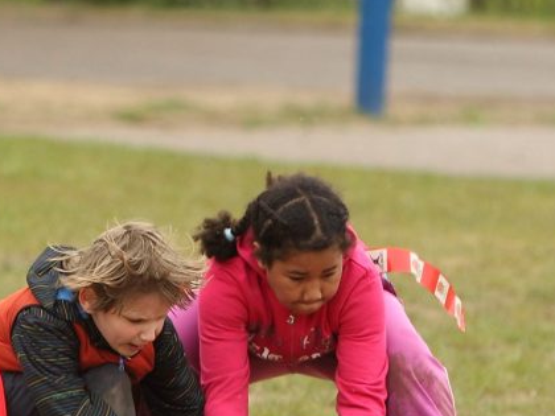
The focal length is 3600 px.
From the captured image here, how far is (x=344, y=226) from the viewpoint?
31.4 ft

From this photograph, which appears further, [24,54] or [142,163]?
[24,54]

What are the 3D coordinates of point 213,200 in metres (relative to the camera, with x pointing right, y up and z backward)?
(-0.38, 0.05, -21.39)

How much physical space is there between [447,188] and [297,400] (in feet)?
29.0

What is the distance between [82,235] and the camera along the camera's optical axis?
758 inches

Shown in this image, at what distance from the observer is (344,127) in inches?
1157

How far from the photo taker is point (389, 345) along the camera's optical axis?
10287mm

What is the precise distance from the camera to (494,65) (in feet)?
134

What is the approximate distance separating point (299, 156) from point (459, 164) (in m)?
1.17

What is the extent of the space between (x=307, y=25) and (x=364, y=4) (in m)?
19.2

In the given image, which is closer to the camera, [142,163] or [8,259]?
[8,259]

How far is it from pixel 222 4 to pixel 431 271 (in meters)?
47.3

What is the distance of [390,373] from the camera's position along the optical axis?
1032cm

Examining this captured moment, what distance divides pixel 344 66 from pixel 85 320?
3036cm

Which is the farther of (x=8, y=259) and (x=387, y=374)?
(x=8, y=259)

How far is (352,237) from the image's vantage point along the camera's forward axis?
9.68 metres

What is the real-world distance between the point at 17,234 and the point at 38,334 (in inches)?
388

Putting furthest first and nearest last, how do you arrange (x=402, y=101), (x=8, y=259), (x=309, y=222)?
(x=402, y=101) > (x=8, y=259) > (x=309, y=222)

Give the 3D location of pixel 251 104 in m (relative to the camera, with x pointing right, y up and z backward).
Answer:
(-0.23, 0.92, -32.05)

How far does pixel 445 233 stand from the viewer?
20.4 metres

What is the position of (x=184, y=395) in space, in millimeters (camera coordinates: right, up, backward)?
(-267, -539, -10330)

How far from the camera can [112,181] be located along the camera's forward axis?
22.6 metres

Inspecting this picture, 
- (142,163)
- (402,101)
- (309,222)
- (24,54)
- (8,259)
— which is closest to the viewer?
(309,222)
